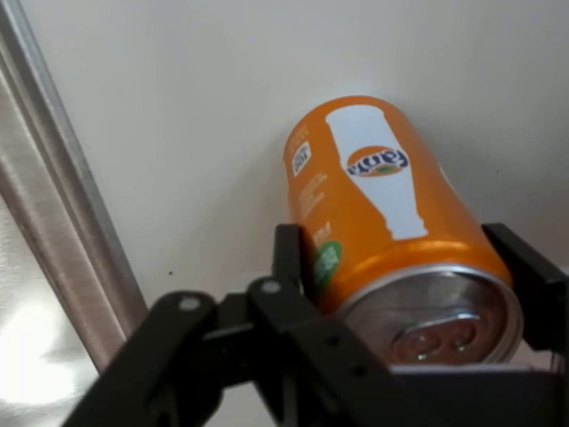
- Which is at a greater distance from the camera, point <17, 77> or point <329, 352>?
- Point <17, 77>.
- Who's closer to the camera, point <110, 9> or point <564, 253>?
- Point <110, 9>.
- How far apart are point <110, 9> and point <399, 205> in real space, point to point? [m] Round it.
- Approx. 0.10 metres.
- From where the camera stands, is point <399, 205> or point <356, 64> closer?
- Point <399, 205>.
